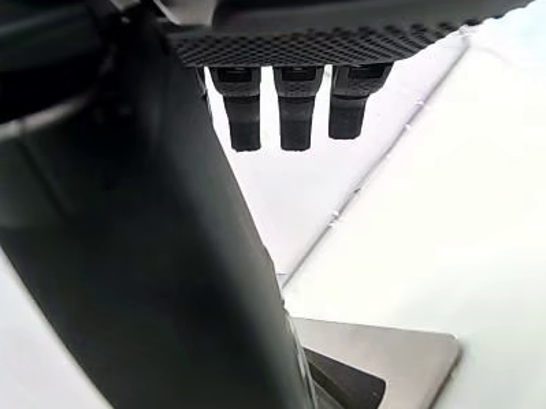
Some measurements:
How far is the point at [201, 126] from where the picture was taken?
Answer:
0.06 meters
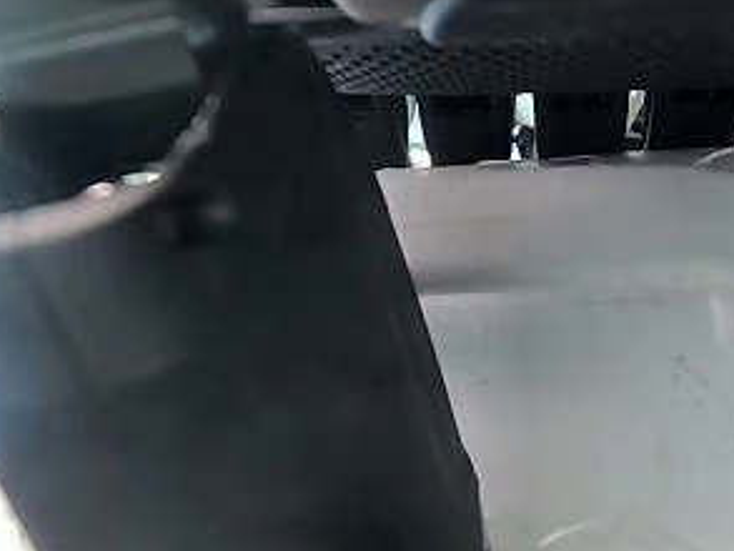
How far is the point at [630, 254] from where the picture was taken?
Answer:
0.08 meters
